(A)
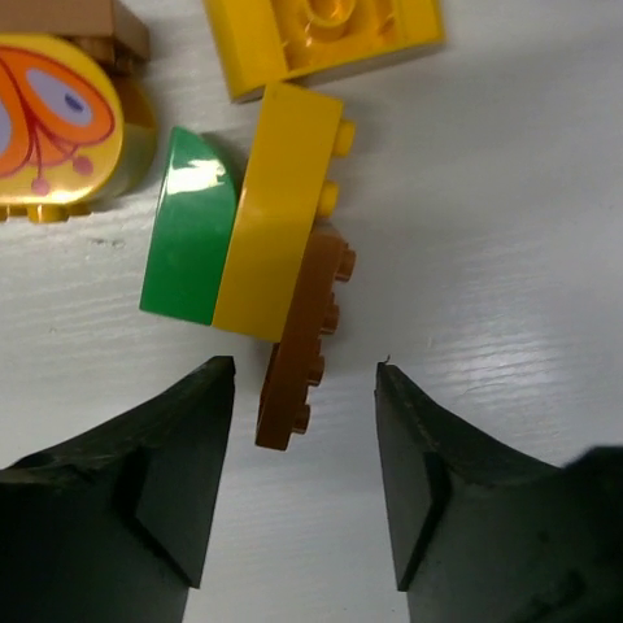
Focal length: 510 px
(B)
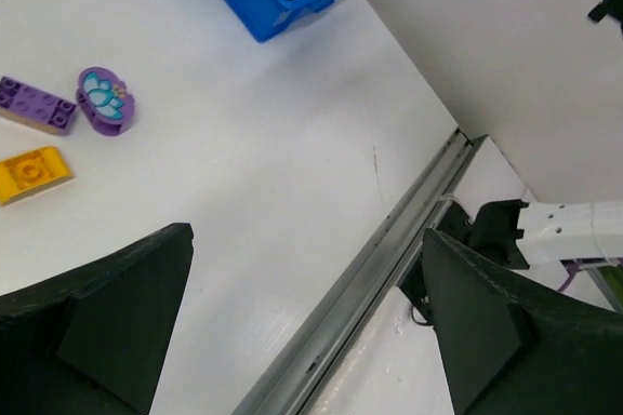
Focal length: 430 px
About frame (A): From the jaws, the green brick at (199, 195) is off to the left as seen in the photo.
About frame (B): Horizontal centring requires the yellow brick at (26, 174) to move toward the right.
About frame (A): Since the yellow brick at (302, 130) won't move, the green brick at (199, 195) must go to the right in the image to meet it.
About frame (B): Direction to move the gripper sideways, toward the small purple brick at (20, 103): left.
